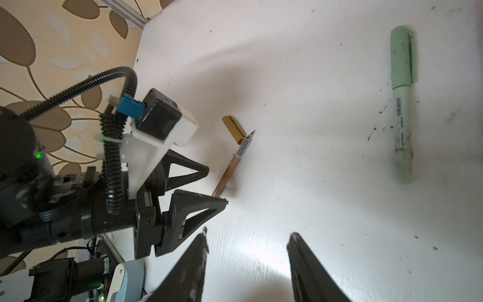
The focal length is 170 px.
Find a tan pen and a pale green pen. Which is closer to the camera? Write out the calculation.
Tan pen: at (237, 156), depth: about 25.4 cm
Pale green pen: at (403, 74), depth: about 15.2 cm
Depths: 15.2 < 25.4
Closer to the camera: pale green pen
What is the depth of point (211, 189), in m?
0.28
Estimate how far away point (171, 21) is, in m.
0.51
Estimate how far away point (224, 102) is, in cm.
30.3
